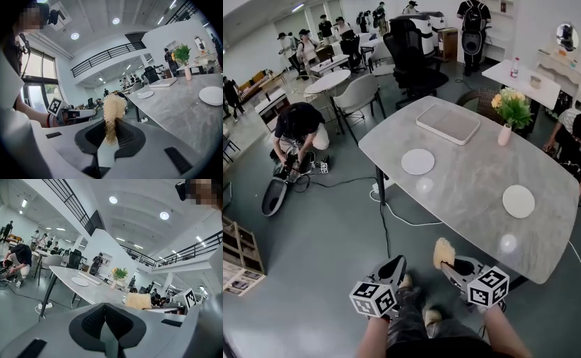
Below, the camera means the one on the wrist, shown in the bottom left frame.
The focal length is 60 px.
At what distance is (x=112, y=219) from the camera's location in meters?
4.98

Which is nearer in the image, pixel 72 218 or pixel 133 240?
pixel 72 218

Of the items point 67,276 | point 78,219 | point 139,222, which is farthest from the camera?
point 139,222

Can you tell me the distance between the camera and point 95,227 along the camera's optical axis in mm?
4323

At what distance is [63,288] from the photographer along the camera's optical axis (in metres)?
1.32

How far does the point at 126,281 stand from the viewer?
3.67 m

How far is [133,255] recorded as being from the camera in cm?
515.1

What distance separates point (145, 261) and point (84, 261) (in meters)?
4.71

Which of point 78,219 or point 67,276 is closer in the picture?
point 67,276

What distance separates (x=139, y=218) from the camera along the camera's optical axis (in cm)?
380.6

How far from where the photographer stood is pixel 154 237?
4.59 m

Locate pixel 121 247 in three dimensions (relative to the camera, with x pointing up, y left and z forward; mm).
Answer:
(1347, -630, 3928)

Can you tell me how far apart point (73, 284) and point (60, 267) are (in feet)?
1.35

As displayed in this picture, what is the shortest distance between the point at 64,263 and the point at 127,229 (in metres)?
5.90

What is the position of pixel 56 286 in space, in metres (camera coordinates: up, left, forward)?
(-0.443, 1.351, 1.176)

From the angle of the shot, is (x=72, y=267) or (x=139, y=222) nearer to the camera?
(x=72, y=267)

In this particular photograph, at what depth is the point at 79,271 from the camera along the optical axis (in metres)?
0.74

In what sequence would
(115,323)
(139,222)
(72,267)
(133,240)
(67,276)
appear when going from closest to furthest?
(115,323) → (67,276) → (72,267) → (139,222) → (133,240)

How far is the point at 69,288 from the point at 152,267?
5.91 meters

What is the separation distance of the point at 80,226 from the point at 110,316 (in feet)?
13.88

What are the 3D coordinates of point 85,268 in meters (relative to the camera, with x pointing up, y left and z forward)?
(0.010, 1.466, 3.434)

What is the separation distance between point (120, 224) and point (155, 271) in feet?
16.14

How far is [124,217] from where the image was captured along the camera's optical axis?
14.119 ft
